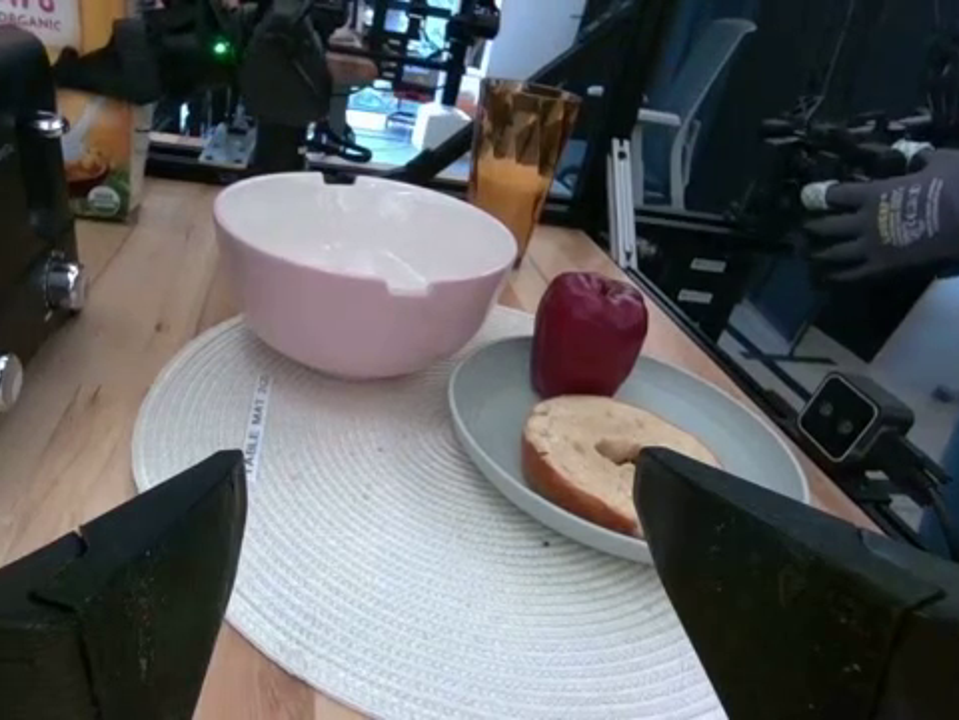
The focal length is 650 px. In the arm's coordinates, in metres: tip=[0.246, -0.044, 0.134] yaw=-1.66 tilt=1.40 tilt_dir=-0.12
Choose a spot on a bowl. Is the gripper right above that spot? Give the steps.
Bowl: at (392, 307)
Spot straight below the gripper: below the image
Offset right in the image: about 0.006 m
Offset up in the image: about 0.217 m
Image right, in the arm's axes = (cos(yaw), sin(yaw)) = (cos(-1.66), sin(-1.66)) = (-0.089, -0.996)
Image up, in the arm's axes = (-sin(yaw), cos(yaw)) = (0.996, -0.089)
Move = offset right * image right + offset up * image up = 0.006 * (-0.089, -0.996) + 0.217 * (0.996, -0.089) = (0.216, -0.025) m
Goal = tip + move = (0.246, -0.044) + (0.216, -0.025) = (0.462, -0.069) m
Length of the move = sqrt(0.216^2 + (-0.025)^2) = 0.217 m
Lined up (within 0.02 m)? 0.217 >= 0.02, so no
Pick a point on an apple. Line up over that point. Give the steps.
Apple: at (592, 313)
Spot straight below the gripper: below the image
Offset right in the image: about 0.121 m
Offset up in the image: about 0.249 m
Image right, in the arm's axes = (cos(yaw), sin(yaw)) = (cos(-1.66), sin(-1.66)) = (-0.089, -0.996)
Image up, in the arm's axes = (-sin(yaw), cos(yaw)) = (0.996, -0.089)
Move = offset right * image right + offset up * image up = 0.121 * (-0.089, -0.996) + 0.249 * (0.996, -0.089) = (0.237, -0.143) m
Goal = tip + move = (0.246, -0.044) + (0.237, -0.143) = (0.483, -0.187) m
Length of the move = sqrt(0.237^2 + (-0.143)^2) = 0.277 m
Lined up already (within 0.02 m)? 0.277 >= 0.02, so no
